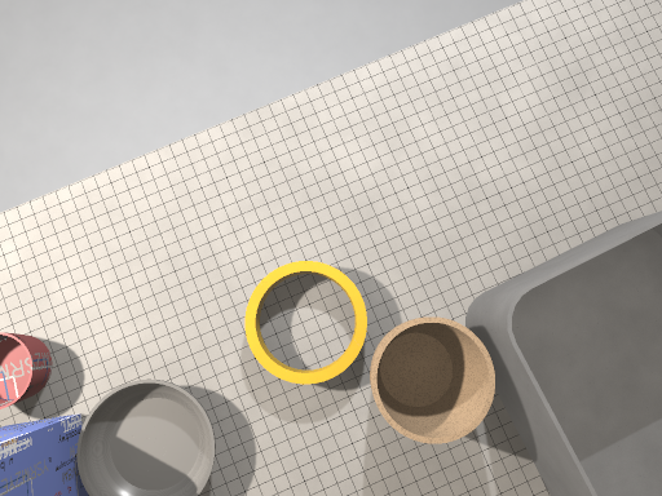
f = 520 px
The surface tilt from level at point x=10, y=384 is 0°.
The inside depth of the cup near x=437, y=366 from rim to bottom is 68 millimeters.
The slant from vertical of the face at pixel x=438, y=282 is 90°.
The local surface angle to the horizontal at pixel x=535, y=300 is 0°.
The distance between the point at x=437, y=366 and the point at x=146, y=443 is 231 millimeters.
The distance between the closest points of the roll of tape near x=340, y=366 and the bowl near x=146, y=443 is 52 millimeters.
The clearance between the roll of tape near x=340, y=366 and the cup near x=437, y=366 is 11 millimeters.
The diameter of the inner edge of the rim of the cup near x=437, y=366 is 74 millimeters.
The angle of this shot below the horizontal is 82°.
